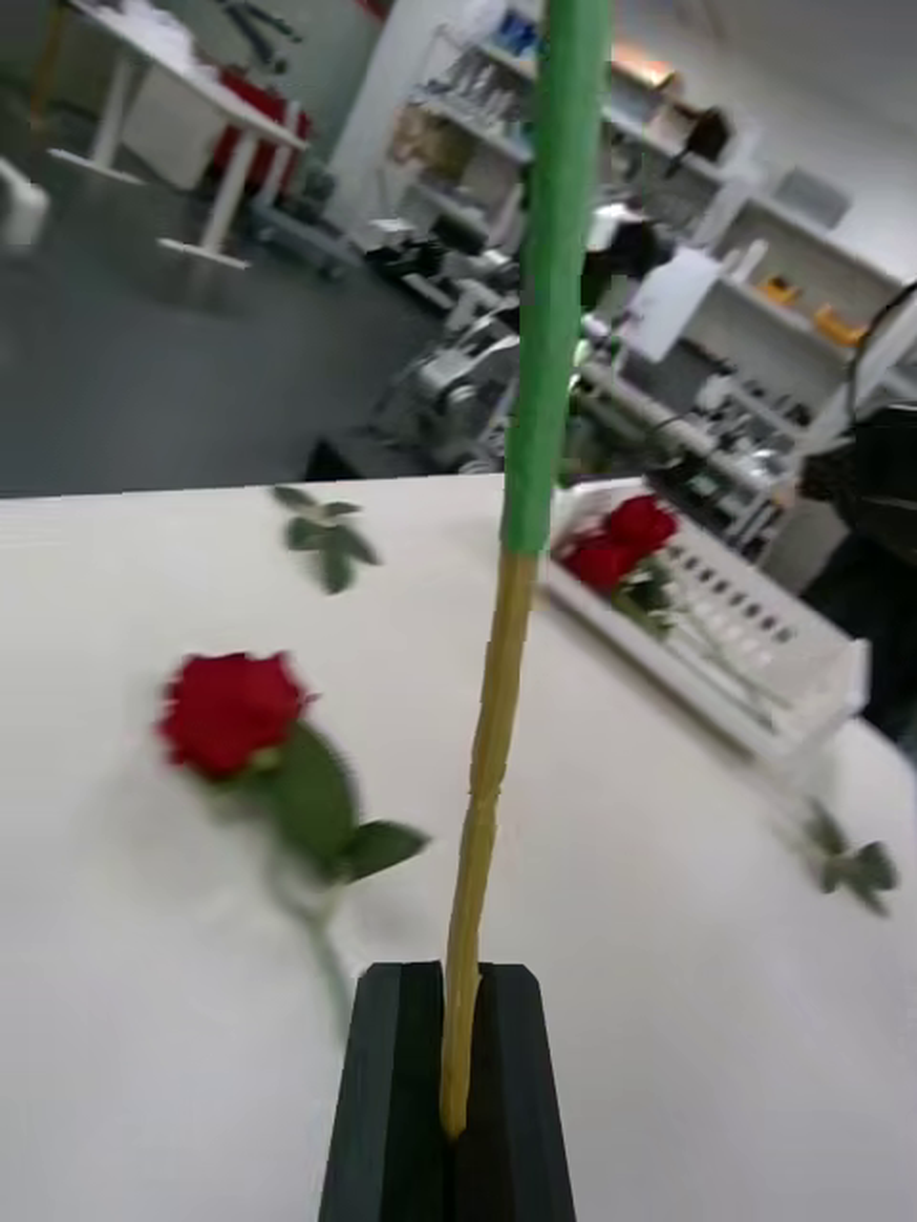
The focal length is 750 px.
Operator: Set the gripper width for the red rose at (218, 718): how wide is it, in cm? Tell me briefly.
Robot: The width across the red rose at (218, 718) works out to 7.1 centimeters.
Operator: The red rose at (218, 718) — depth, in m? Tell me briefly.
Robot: The red rose at (218, 718) has a depth from the camera of 0.372 meters.
